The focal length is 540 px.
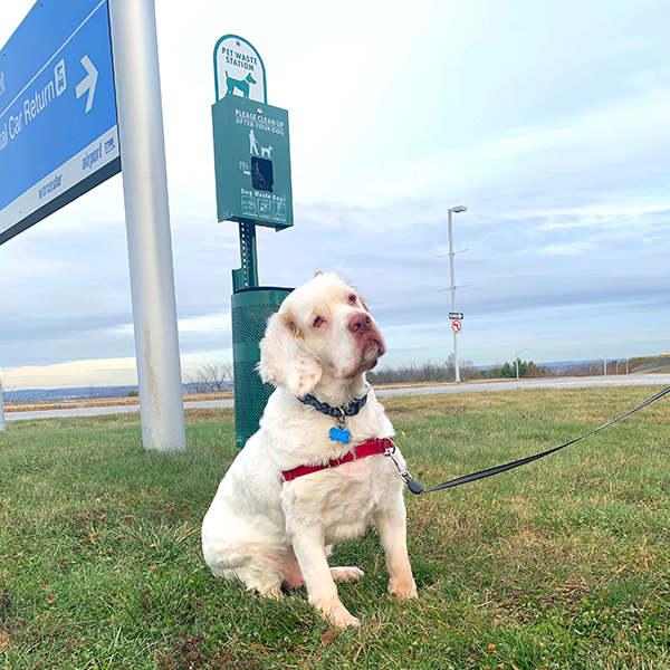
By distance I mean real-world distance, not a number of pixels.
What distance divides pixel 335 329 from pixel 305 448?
0.54 metres

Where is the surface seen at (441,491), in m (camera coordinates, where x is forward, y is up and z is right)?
(4.08, -1.18, 0.80)

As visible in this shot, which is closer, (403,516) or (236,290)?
(403,516)

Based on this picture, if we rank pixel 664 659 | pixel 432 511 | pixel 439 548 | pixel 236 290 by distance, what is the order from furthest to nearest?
pixel 236 290 > pixel 432 511 > pixel 439 548 > pixel 664 659

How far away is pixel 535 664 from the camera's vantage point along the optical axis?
6.15 feet

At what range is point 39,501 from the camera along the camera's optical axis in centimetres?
439

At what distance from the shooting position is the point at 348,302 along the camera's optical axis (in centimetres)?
251

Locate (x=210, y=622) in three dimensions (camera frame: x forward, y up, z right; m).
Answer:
(2.47, -1.30, -0.56)

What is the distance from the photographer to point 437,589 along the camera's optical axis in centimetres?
247

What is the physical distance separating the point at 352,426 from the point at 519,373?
2456cm

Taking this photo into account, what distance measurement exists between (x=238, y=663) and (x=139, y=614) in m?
0.69

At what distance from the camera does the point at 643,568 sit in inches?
97.1

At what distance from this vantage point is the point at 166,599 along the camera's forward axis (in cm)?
264

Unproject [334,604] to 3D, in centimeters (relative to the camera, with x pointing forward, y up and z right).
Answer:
(230, -114, 0)

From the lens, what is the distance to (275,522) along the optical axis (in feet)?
8.48

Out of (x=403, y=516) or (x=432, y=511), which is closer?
(x=403, y=516)

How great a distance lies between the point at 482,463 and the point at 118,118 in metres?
5.35

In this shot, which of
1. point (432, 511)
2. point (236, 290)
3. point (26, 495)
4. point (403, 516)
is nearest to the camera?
point (403, 516)

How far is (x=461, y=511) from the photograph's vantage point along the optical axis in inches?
140

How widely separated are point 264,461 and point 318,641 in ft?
2.61

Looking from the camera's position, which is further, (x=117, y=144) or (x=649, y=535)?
(x=117, y=144)

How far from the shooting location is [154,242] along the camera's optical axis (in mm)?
5969

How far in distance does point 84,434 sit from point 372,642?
7630 millimetres
